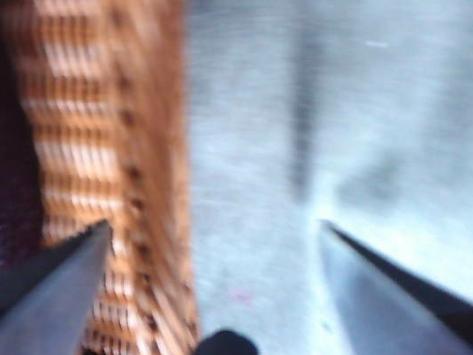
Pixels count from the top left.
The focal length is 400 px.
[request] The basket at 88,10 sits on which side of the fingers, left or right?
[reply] Left.
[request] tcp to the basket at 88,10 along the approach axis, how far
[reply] 0.023 meters.
